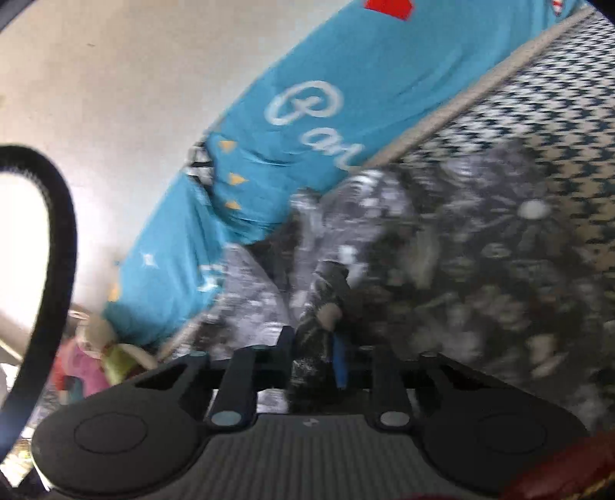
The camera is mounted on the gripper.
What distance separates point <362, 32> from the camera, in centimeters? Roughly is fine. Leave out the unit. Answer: 24
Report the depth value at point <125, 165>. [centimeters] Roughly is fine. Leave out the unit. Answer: 42
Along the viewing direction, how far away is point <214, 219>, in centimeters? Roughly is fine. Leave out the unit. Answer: 38
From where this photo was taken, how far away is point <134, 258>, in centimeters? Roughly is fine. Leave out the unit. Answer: 47
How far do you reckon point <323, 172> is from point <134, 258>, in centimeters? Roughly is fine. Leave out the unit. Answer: 38
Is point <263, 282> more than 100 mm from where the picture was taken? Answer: yes
